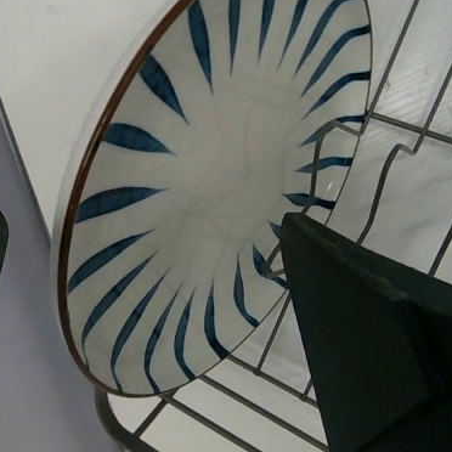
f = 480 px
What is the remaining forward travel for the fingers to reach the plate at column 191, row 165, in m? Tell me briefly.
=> 0.037 meters more.
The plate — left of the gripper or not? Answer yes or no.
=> No.
